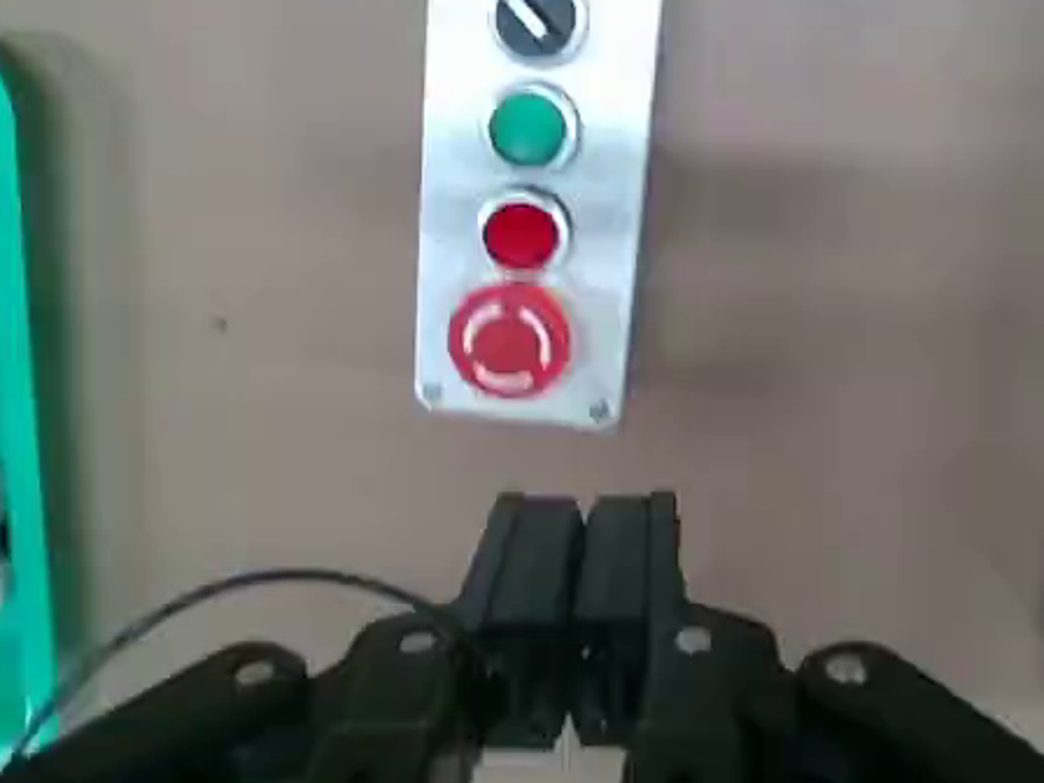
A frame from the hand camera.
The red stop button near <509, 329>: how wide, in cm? Probably around 3.8 cm.
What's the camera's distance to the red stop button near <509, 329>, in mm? About 284 mm from the camera.
